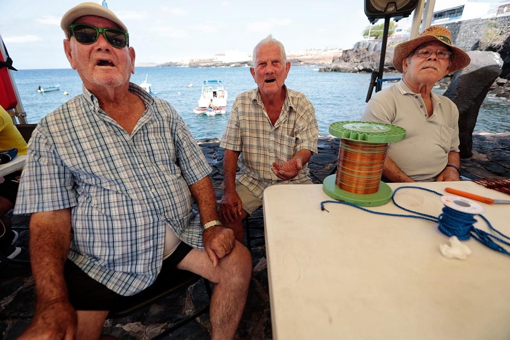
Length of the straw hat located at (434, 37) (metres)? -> 0.287 metres
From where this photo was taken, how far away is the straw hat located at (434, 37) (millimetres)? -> 1088 millimetres
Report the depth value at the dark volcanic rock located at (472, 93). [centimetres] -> 222.6 centimetres
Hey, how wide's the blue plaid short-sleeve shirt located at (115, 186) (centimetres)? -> 53.2 centimetres
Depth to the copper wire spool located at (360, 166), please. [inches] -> 28.6 inches
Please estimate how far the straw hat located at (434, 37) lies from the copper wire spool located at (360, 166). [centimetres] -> 71.4 centimetres
